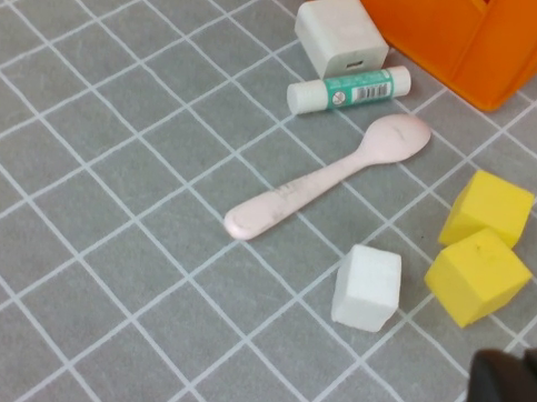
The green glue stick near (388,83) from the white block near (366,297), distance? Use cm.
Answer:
~17.4 cm
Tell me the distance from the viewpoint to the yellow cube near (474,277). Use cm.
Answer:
~36.3 cm
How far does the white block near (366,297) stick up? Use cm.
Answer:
~3.8 cm
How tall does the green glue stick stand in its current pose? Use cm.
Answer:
~2.1 cm
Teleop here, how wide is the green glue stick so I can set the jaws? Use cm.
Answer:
~1.9 cm
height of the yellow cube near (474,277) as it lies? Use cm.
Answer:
~3.9 cm
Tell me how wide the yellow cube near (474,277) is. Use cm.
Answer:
~4.8 cm
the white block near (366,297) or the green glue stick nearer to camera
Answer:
The white block
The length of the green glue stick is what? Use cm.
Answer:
~8.7 cm
